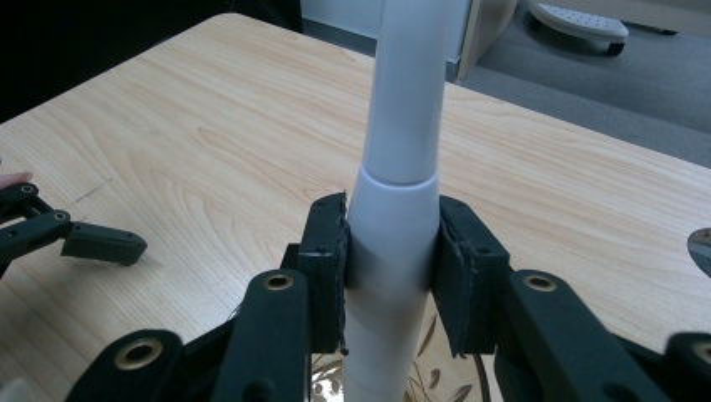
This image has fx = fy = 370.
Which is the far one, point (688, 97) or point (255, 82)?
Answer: point (688, 97)
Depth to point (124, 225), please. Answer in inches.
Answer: 10.1 inches
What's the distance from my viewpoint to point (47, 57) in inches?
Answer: 41.8 inches
